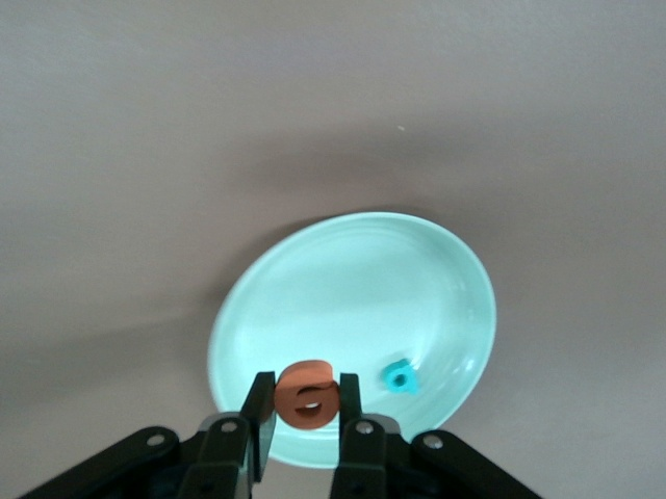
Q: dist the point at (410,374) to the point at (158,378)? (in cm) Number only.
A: 18.0
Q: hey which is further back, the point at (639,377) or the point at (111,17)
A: point at (639,377)
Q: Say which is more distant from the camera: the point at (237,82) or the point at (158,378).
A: point at (158,378)
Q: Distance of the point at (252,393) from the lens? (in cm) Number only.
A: 14.0
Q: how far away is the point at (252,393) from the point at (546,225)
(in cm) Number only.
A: 25.5
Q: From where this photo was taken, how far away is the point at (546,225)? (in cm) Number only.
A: 29.9
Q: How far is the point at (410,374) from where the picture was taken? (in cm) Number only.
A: 30.5
